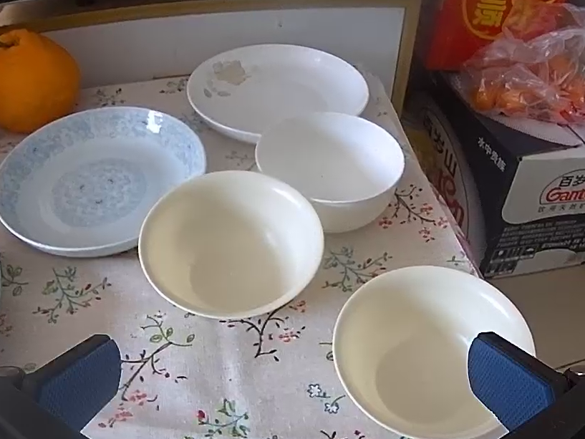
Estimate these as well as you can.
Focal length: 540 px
The cream bowl near (231, 243) is how far from the camera, in mm? (Use "not visible" if it's out of view.)
=> 375 millimetres
Say the depth of the white bowl near (332, 164). In mm, please. (Use "not visible" if it's out of view.)
=> 444 millimetres
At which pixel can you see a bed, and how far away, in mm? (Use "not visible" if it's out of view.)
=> not visible
At which pixel can you see a white plate, and how far away, in mm? (Use "not visible" if it's out of view.)
=> (278, 90), 544 millimetres
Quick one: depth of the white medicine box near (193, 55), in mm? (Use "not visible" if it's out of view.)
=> not visible
